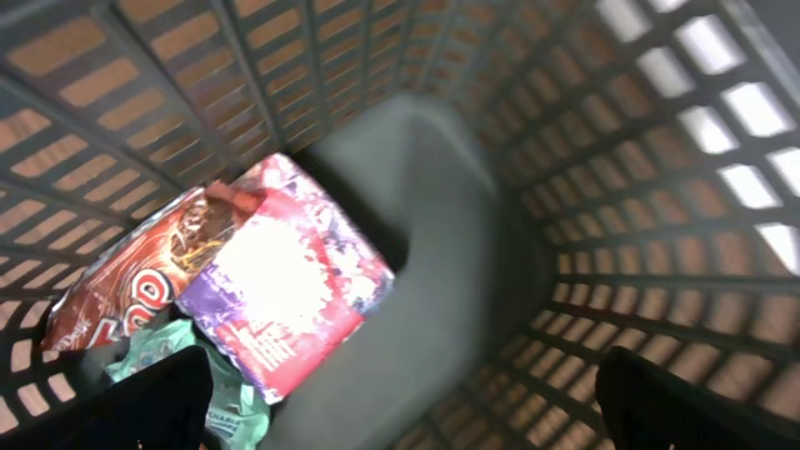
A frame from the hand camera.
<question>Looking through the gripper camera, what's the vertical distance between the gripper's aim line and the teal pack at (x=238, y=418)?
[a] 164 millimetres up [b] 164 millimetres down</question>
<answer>b</answer>
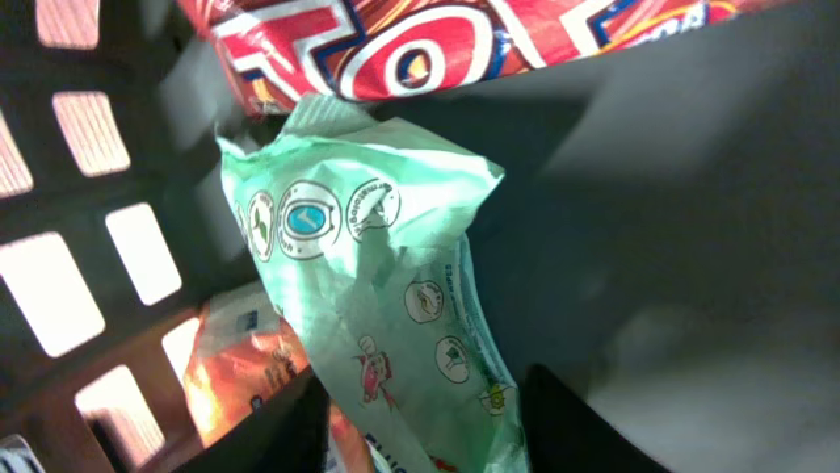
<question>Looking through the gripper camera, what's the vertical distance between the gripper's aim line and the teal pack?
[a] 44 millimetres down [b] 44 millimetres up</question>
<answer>b</answer>
